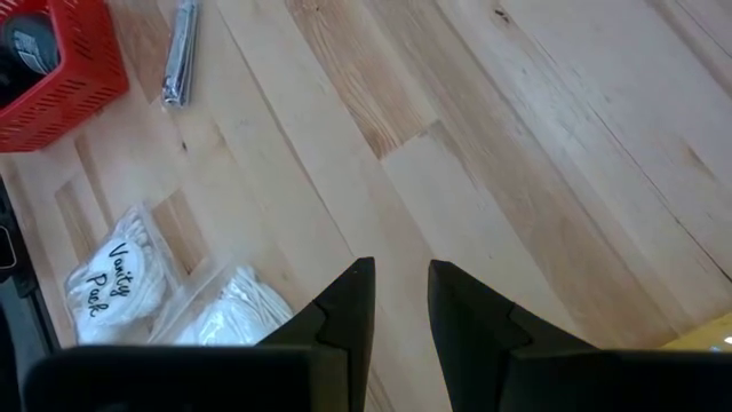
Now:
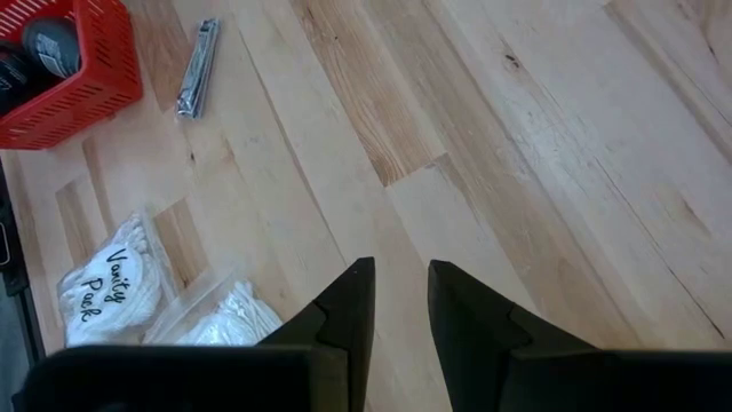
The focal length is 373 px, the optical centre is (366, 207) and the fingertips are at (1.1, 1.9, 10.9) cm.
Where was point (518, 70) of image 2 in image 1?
[508, 25]
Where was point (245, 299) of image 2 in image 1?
[248, 283]
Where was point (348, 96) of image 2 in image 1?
[334, 69]
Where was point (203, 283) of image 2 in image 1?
[204, 270]
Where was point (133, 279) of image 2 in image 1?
[136, 272]
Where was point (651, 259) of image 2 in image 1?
[656, 210]
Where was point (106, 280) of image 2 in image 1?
[110, 275]
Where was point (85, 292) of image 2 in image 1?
[91, 288]
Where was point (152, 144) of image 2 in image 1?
[143, 136]
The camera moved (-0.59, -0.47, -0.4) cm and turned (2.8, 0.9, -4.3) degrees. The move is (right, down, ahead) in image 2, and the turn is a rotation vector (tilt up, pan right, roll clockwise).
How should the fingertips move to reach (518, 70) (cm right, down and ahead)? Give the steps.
Same point in image 1: (508, 25)
Lens distortion: small
Without the rotation = (508, 25) rotated by (-2.8, -0.9, 4.3) degrees = (511, 59)
Parallax in y = 59 − 70 = -11 px
Pixels from centre = 59 − 207 = -148 px
Depth = (focal length × move down − pixels from centre × move ahead) / parallax = (373 × (-0.47) − (-148) × (-0.4)) / (-11) = (-175.31 − 59.2) / (-11) = -234.51 / (-11) = 21.3 cm
Right of the camera = (x − centre x) × depth / focal length = (518 − 366) × 21.3 / 373 = 8.7 cm
Down from the camera = (y − centre y) × depth / focal length = (70 − 207) × 21.3 / 373 = -7.8 cm
Offset = (right, down, depth) − fingertips = (8.7, -7.8, 21.3) − (1.1, 1.9, 10.9) = (7.6, -9.7, 10.4) cm
Between the fingers? no
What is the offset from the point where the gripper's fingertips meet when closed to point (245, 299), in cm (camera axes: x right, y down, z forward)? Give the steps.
Same point in image 1: (248, 283)
Lens distortion: small
Without the rotation = (248, 283) rotated by (-2.8, -0.9, 4.3) degrees = (234, 293)
Parallax in x = 234 − 245 = -11 px
Pixels from centre = 234 − 366 = -132 px
Depth = (focal length × move right − pixels from centre × move ahead) / parallax = (373 × (-0.59) − (-132) × (-0.4)) / (-11) = (-220.07 − 52.8) / (-11) = -272.87 / (-11) = 24.8 cm
Right of the camera = (x − centre x) × depth / focal length = (245 − 366) × 24.8 / 373 = -8.0 cm
Down from the camera = (y − centre y) × depth / focal length = (299 − 207) × 24.8 / 373 = 6.1 cm
Offset = (right, down, depth) − fingertips = (-8.0, 6.1, 24.8) − (1.1, 1.9, 10.9) = (-9.1, 4.2, 13.9) cm
Between the fingers? no
